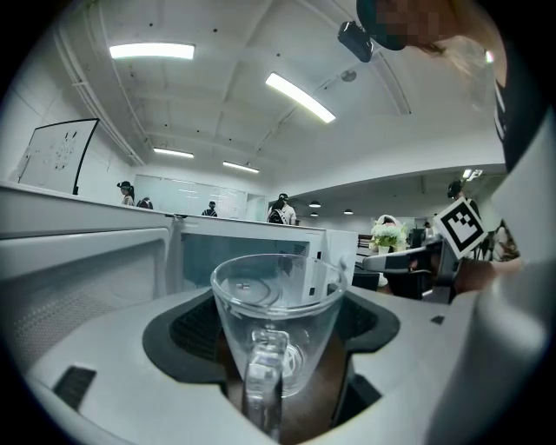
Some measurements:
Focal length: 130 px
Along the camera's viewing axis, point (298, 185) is 4.5 m out.
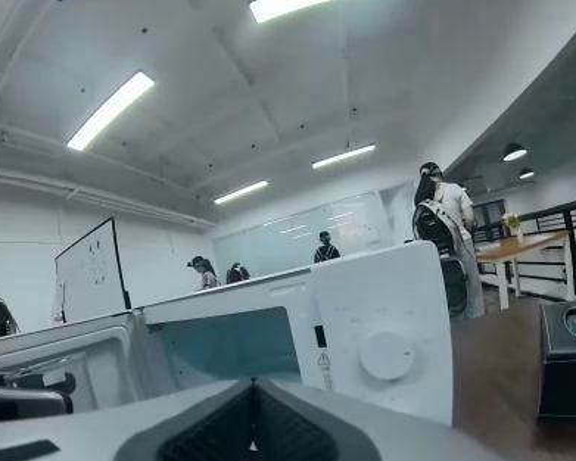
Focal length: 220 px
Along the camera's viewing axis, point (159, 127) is 3.4 m out.
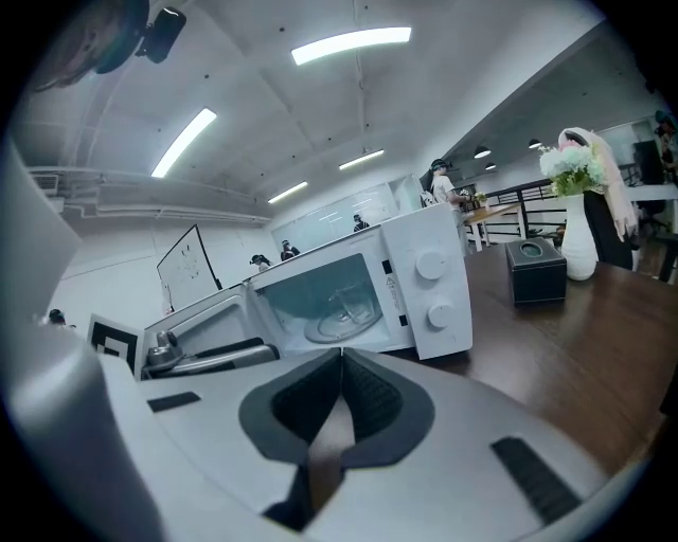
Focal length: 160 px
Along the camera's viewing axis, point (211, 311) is 0.3 m out.
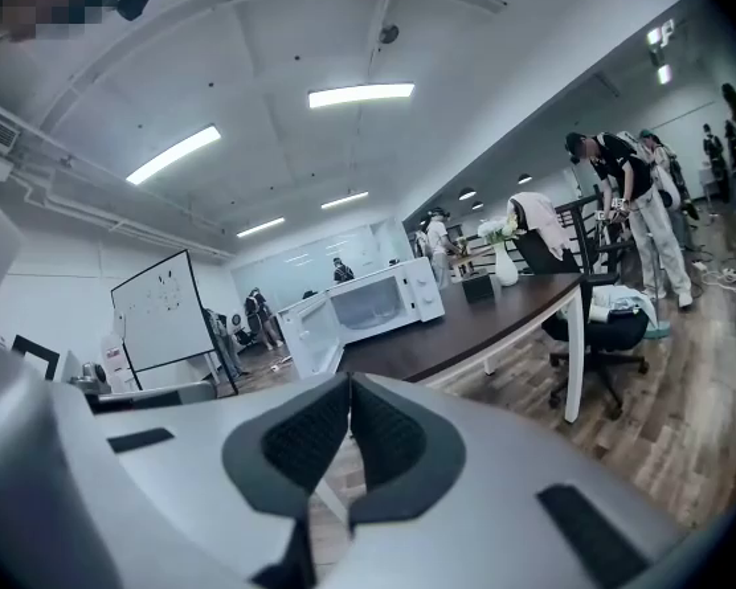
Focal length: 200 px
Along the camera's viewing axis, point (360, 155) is 4.2 m out.
